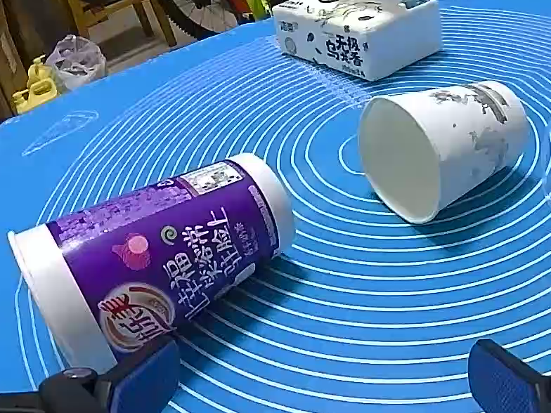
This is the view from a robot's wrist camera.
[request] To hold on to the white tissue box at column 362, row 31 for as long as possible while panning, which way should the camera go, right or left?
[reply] Right
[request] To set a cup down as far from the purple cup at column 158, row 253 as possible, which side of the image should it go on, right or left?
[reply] Right
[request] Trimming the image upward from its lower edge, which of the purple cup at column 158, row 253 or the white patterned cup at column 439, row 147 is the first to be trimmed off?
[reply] The purple cup
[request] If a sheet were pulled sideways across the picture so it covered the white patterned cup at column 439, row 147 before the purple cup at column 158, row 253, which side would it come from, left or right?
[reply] Right
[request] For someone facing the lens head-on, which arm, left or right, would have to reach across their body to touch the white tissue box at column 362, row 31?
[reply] Right
